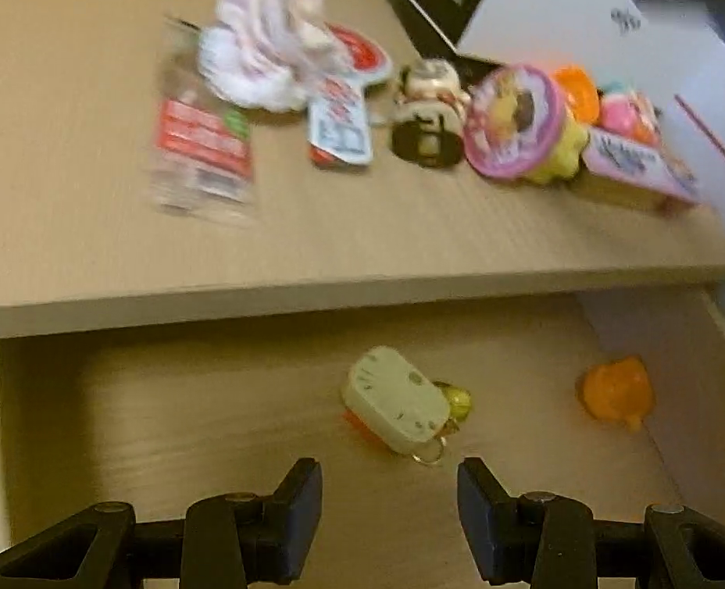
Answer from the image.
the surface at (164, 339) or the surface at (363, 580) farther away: The surface at (164, 339).
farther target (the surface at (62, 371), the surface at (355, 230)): The surface at (62, 371).
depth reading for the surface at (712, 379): 0.326 m.
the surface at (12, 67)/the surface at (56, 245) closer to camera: The surface at (56, 245).
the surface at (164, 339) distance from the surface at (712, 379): 0.331 m.
